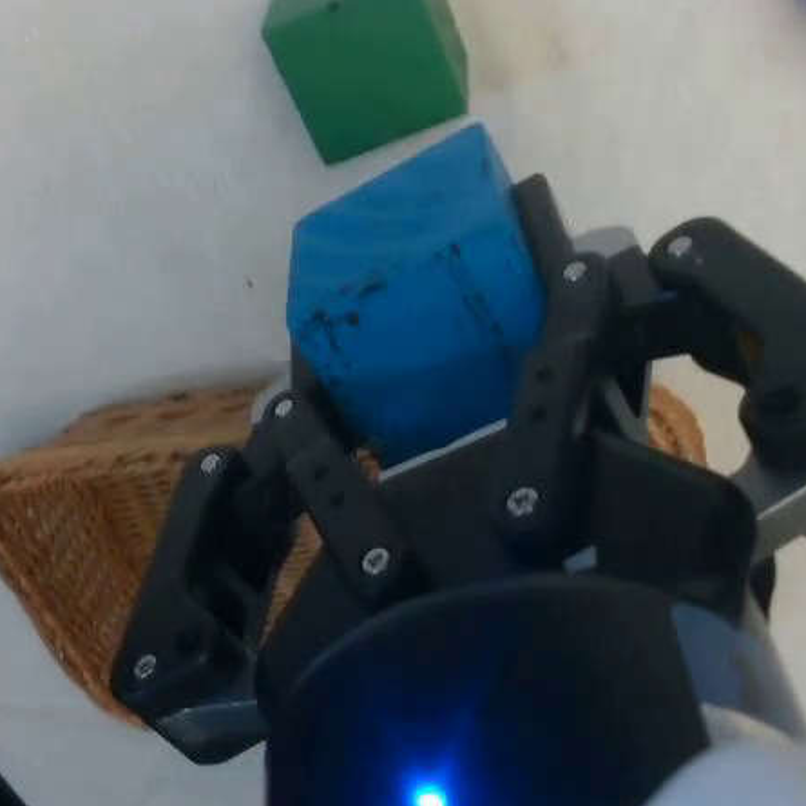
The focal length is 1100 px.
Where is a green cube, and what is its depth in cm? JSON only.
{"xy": [368, 60], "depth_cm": 34.1}
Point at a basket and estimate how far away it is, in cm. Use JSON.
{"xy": [76, 537], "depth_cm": 51.7}
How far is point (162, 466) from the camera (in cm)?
43.6
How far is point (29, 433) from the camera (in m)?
0.521
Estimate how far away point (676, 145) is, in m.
0.399
